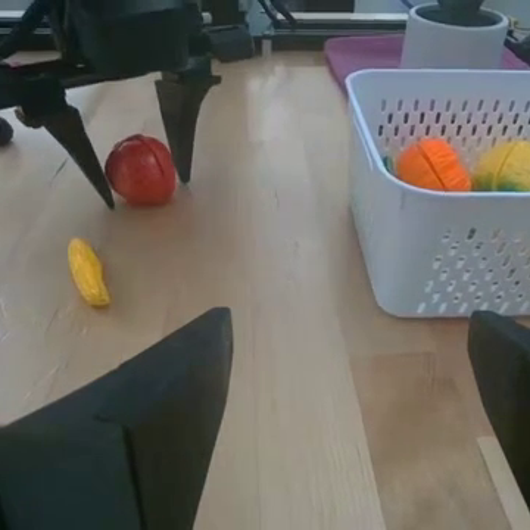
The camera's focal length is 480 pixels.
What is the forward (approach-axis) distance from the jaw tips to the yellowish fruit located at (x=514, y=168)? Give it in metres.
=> Looks like 0.209 metres.
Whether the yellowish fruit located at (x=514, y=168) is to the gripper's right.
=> yes
